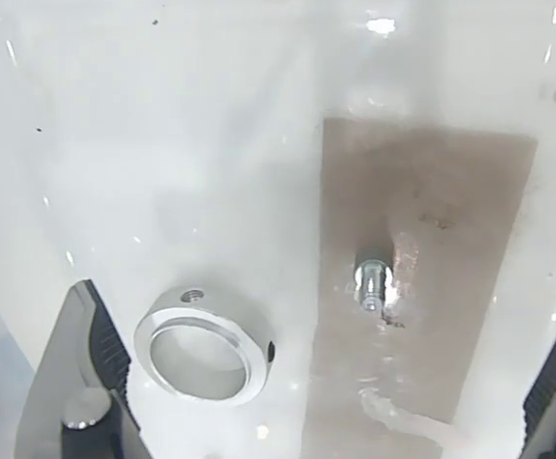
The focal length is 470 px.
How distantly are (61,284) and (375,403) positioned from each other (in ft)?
0.434

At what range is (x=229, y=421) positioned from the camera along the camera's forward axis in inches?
8.11

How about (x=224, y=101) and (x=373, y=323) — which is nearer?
(x=224, y=101)

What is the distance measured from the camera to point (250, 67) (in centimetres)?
13.2

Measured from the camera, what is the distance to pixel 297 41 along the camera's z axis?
12.6cm

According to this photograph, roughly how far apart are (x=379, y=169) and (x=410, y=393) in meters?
0.096

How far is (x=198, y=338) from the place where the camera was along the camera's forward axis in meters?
0.178

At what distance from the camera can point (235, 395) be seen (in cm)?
17.9

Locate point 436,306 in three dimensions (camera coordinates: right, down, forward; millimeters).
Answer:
(57, 27, 157)

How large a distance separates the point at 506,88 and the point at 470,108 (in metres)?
0.010

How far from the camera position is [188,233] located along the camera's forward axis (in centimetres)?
16.2

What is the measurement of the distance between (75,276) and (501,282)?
0.153 meters

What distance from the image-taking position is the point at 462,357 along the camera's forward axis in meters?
0.166

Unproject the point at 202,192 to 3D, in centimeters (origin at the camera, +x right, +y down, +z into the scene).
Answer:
(-2.2, -1.2, 15.3)

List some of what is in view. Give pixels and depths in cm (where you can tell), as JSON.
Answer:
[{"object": "small bolt", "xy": [374, 281], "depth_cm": 15.4}, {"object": "silver collar ring", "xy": [204, 345]}]

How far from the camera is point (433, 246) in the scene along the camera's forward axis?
146 millimetres

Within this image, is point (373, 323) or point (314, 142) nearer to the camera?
point (314, 142)

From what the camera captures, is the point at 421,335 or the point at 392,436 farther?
the point at 392,436
